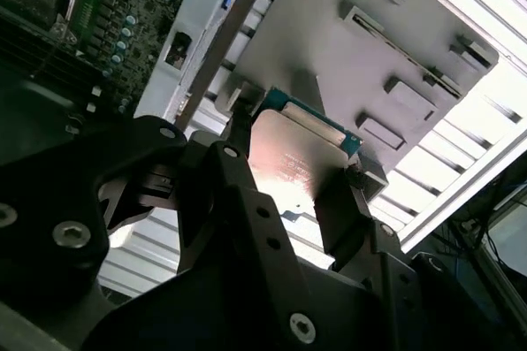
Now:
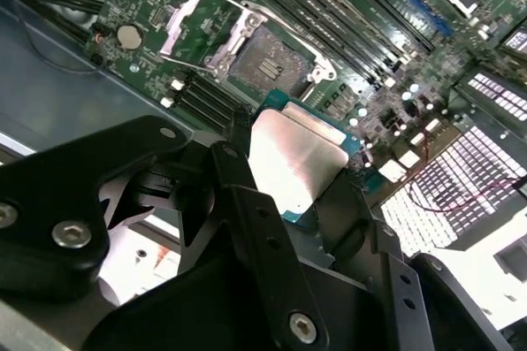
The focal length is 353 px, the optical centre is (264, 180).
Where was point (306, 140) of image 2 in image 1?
moved
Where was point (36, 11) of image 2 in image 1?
out of view
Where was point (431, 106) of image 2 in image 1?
hidden
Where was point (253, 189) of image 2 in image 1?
on the gripper
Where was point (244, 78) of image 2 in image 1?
out of view
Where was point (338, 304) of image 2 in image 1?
on the gripper
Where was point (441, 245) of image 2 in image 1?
hidden
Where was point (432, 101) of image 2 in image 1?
hidden
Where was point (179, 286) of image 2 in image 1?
on the gripper
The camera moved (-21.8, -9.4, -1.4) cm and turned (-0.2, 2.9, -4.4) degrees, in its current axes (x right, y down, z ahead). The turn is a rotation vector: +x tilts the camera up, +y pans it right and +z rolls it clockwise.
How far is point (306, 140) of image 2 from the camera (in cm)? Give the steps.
In image 1: it moved, so can't triangulate
Depth ≈ 14.0 cm
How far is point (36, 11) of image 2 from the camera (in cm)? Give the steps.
In image 1: out of view, so can't triangulate
Depth ≈ 30.7 cm
